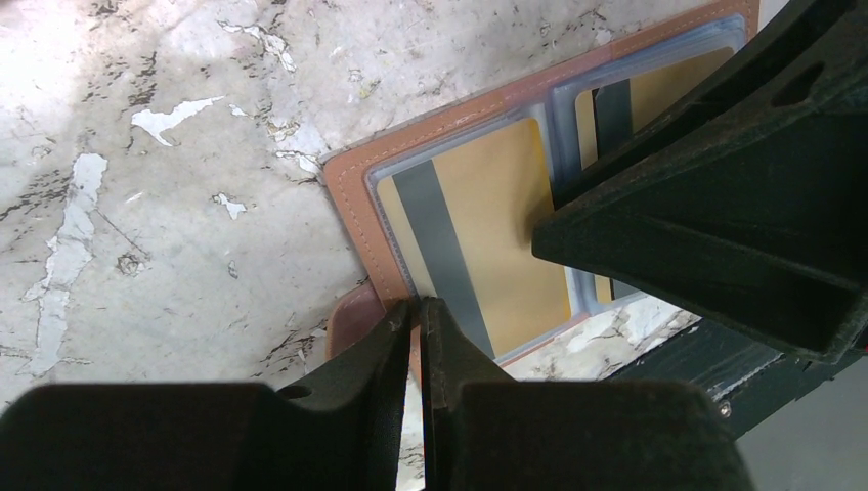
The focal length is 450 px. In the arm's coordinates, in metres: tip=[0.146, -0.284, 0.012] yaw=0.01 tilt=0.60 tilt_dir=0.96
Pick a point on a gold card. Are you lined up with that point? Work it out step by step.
Gold card: at (481, 235)
Spot straight below the gripper: (411, 298)
Error right in the image ≈ 0.022 m
Error up in the image ≈ 0.022 m
Image right, in the arm's axes = (cos(yaw), sin(yaw)) = (cos(0.01), sin(0.01)) = (1.000, 0.010)
Image up, in the arm's axes = (-sin(yaw), cos(yaw)) = (-0.010, 1.000)
Move = error right × image right + error up × image up = 0.022 × (1.000, 0.010) + 0.022 × (-0.010, 1.000) = (0.022, 0.022) m
Goal = tip + move = (0.146, -0.284) + (0.022, 0.022) = (0.168, -0.262) m
Distance to move = √(0.022² + 0.022²) = 0.031 m
Lined up (within 0.02 m)? 0.031 ≥ 0.02, so no
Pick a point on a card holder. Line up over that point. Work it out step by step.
Card holder: at (353, 195)
Spot straight below the gripper: (411, 298)
Error right in the image ≈ -0.019 m
Error up in the image ≈ 0.039 m
Image right, in the arm's axes = (cos(yaw), sin(yaw)) = (cos(0.01), sin(0.01)) = (1.000, 0.010)
Image up, in the arm's axes = (-sin(yaw), cos(yaw)) = (-0.010, 1.000)
Move = error right × image right + error up × image up = -0.019 × (1.000, 0.010) + 0.039 × (-0.010, 1.000) = (-0.019, 0.039) m
Goal = tip + move = (0.146, -0.284) + (-0.019, 0.039) = (0.127, -0.245) m
Distance to move = √((-0.019)² + 0.039²) = 0.043 m
Lined up before moving (within 0.02 m)? 0.043 ≥ 0.02, so no
